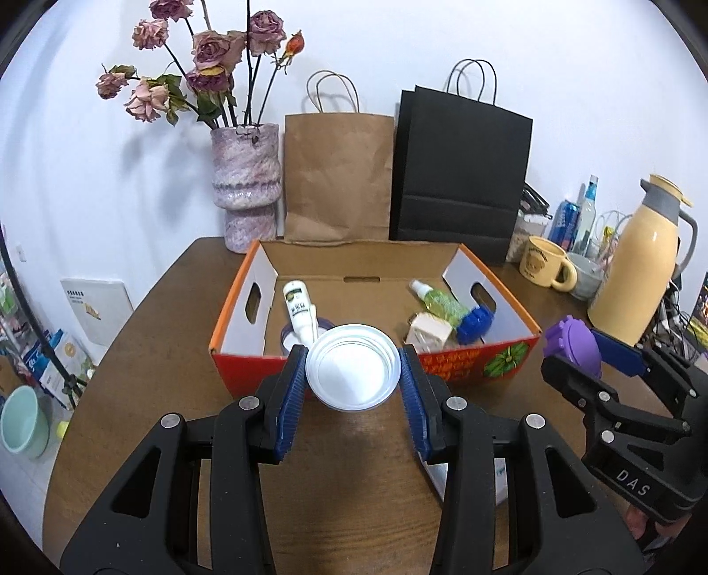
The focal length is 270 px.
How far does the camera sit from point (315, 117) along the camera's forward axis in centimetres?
42.6

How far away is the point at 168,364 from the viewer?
25.4cm

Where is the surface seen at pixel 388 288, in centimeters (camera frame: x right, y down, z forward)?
(5.6, 1.2, 41.9)

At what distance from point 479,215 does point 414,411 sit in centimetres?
47.9

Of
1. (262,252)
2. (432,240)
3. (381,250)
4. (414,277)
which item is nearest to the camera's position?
(262,252)

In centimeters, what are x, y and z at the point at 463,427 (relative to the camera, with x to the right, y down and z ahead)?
(3.0, 3.9, 6.1)

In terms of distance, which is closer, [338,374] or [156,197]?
[338,374]

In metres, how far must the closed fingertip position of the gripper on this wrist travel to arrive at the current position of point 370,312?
0.237

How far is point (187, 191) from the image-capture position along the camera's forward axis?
20.19 inches

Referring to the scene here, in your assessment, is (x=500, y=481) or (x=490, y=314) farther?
(x=490, y=314)

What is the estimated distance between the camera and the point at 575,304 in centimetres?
41.4

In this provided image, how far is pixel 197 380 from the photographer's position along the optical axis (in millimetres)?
244

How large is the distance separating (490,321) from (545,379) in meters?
0.188

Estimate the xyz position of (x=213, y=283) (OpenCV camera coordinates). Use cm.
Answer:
(-22.4, 0.5, 40.0)

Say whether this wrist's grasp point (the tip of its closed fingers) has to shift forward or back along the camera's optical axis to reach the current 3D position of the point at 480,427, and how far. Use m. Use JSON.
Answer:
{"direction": "back", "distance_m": 0.071}

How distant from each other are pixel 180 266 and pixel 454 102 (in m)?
0.571

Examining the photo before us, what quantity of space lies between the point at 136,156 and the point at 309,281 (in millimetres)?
539

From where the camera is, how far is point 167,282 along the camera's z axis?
391 mm

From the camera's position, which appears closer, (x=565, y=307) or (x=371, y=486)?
(x=371, y=486)

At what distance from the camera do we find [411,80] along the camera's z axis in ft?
1.388

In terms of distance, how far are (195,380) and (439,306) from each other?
1.018 feet

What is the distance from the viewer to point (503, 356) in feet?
0.792

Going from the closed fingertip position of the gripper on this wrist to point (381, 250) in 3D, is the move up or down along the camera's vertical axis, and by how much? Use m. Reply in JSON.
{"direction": "up", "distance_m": 0.081}

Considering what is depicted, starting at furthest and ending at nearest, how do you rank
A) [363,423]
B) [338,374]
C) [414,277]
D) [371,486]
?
1. [414,277]
2. [363,423]
3. [371,486]
4. [338,374]

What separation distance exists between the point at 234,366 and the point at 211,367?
88mm

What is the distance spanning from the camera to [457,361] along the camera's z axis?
0.759 ft

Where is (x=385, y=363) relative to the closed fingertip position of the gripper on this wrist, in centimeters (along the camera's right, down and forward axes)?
(1.4, 0.0, -2.1)
